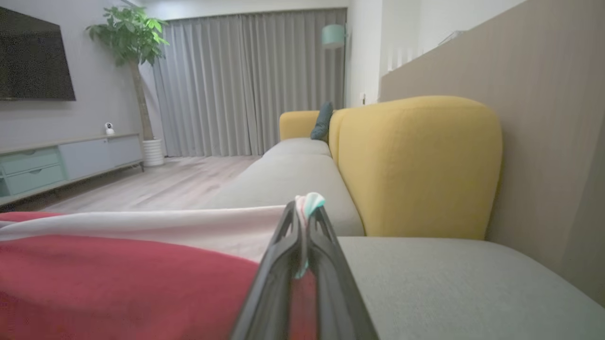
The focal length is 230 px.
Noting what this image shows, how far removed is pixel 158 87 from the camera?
3748mm

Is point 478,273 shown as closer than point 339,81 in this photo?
Yes

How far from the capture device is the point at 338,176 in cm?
115.4

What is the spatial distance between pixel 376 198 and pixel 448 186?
0.580 ft

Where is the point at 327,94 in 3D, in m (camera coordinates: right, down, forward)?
(0.398, -1.515, 3.710)

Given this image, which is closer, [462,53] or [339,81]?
[462,53]

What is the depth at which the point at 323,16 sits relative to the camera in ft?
11.112

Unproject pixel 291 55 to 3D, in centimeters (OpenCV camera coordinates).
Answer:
(-17.7, -206.0, 356.5)

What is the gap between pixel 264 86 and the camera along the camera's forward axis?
3.708 m

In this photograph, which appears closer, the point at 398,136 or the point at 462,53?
the point at 398,136

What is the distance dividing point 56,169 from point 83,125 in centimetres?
87.6

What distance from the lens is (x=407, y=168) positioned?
1.900ft

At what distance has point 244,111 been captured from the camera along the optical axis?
3.824m

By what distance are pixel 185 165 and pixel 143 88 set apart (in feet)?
4.401

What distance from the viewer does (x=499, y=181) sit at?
60.8cm

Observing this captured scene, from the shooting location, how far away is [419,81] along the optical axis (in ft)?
3.631

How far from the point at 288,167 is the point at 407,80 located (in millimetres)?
800

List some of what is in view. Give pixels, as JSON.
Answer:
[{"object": "red cloth", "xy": [118, 278]}]
